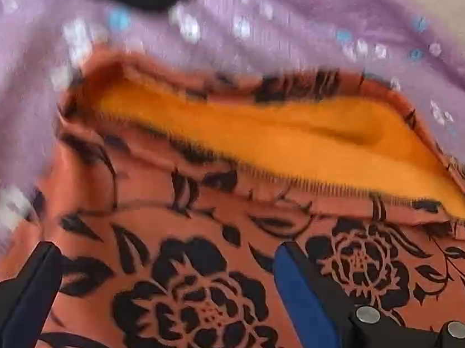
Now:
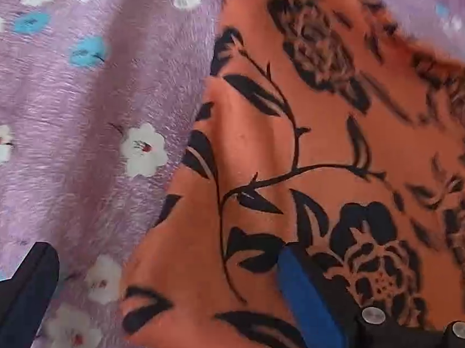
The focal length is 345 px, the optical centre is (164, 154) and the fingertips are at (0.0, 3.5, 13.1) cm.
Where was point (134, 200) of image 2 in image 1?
out of view
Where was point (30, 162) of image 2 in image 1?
out of view
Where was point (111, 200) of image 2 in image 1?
out of view
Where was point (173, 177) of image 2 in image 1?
[19, 226]
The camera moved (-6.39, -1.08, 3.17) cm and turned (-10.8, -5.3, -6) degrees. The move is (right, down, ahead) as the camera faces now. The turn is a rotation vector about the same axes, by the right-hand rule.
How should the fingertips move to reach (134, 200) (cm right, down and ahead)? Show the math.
In image 1: out of view, so can't triangulate
Estimated depth ≈ 15.3 cm
Right of the camera = (x - centre x) * depth / focal length = (134 - 164) * 15.3 / 345 = -1.3 cm
Down from the camera = (y - centre y) * depth / focal length = (200 - 154) * 15.3 / 345 = 2.0 cm
From the fingertips = (right, down, depth) - fingertips = (-1.3, 2.0, 15.3) - (0.0, 3.5, 13.1) = (-1.3, -1.5, 2.2) cm
Would closing now pinch that exact spot? no
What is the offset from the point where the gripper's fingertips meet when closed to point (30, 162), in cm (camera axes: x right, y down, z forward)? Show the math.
In image 1: out of view, so can't triangulate
Estimated depth ≈ 15.5 cm
Right of the camera ≈ -6.3 cm
Down from the camera ≈ 0.4 cm
From the fingertips = (right, down, depth) - fingertips = (-6.3, 0.4, 15.5) - (0.0, 3.5, 13.1) = (-6.3, -3.1, 2.4) cm
Would closing now pinch that exact spot? no
